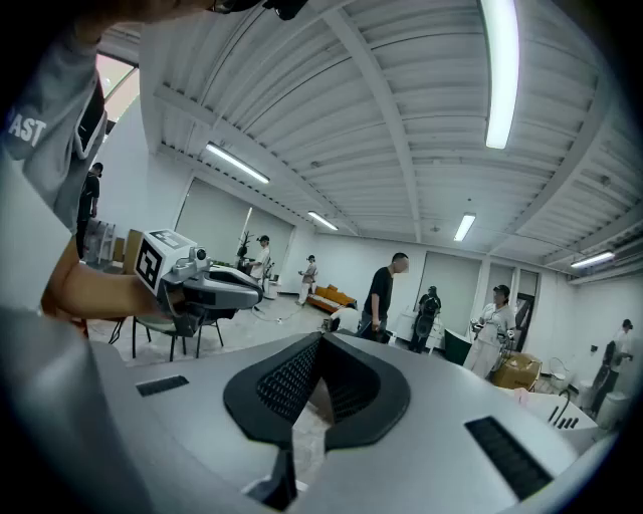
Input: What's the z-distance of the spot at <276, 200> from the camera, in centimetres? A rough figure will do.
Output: Approx. 426 cm
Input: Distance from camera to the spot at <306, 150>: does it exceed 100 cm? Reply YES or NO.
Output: YES
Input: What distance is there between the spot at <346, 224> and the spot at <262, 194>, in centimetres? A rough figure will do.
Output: Approx. 256 cm
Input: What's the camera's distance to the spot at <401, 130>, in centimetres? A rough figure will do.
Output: Approx. 115 cm
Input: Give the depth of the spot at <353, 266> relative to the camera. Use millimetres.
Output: Approx. 4916 mm
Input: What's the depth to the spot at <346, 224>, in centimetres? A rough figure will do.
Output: Approx. 428 cm
